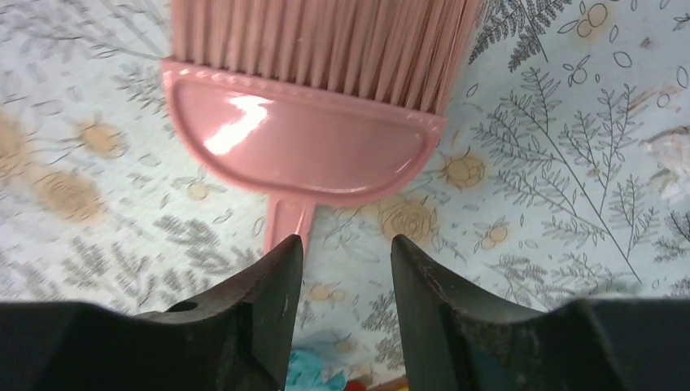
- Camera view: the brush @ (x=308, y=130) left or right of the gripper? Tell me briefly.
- For the brush @ (x=308, y=130), it's left.
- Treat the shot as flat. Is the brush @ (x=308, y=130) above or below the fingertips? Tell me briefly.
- In the shot, the brush @ (x=308, y=130) is above the fingertips.
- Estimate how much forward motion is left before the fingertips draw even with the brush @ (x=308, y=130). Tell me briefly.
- About 44 millimeters, forward only.
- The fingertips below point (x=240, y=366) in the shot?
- No.
